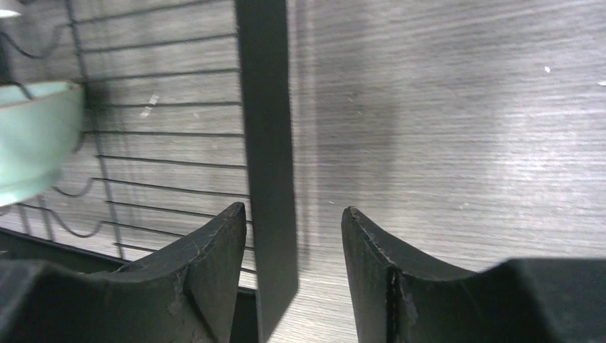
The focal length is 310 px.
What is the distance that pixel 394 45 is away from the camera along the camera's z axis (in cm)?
15.4

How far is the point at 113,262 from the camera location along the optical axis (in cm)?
28.5

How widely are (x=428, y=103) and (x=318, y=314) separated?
156mm

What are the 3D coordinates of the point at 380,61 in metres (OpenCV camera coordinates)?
(0.042, -0.059, 0.158)

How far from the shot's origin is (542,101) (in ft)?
0.45

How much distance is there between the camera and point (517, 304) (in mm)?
35

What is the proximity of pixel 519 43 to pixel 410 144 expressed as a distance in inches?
2.50

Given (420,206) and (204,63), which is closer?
(420,206)

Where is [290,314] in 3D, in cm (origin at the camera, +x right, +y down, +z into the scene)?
(-0.6, 10.2, 22.6)

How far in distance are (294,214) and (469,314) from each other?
153 millimetres

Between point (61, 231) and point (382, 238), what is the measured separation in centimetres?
34.3

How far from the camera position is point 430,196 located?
0.17 meters

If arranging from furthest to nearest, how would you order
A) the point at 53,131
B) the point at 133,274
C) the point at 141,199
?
the point at 141,199 → the point at 53,131 → the point at 133,274

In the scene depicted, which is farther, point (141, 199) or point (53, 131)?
point (141, 199)

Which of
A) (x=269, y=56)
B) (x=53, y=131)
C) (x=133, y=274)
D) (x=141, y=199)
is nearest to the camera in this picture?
(x=133, y=274)

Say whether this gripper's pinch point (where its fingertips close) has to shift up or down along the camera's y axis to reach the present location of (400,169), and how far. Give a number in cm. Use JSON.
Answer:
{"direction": "up", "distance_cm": 2.1}

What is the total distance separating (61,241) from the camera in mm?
316

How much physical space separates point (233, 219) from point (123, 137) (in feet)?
0.55

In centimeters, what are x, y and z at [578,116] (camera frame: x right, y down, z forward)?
(12.3, -2.6, 13.4)

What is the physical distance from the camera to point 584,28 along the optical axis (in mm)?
126

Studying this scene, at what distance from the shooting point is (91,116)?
0.24m

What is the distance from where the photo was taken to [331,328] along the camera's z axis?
0.21m

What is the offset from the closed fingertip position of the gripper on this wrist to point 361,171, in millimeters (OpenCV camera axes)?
(38, -20, 28)

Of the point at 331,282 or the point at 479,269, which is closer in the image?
the point at 479,269

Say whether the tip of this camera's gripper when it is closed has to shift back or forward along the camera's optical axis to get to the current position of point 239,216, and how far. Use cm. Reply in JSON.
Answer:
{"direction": "back", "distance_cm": 2.1}

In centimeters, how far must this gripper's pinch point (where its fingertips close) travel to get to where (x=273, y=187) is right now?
2.2

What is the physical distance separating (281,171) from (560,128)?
134mm
